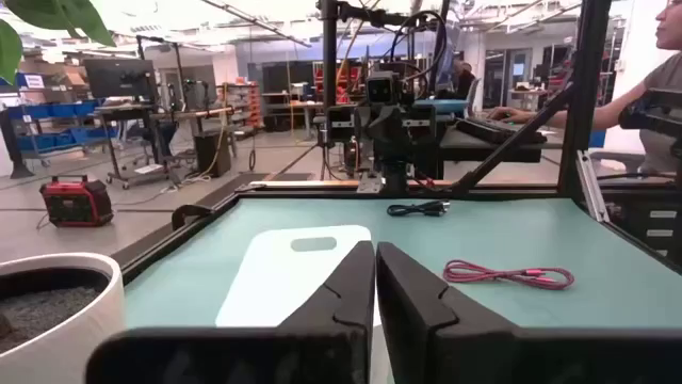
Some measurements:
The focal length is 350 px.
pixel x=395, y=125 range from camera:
56.6 centimetres
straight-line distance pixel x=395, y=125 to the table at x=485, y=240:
23.7 centimetres
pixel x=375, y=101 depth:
59.0 centimetres
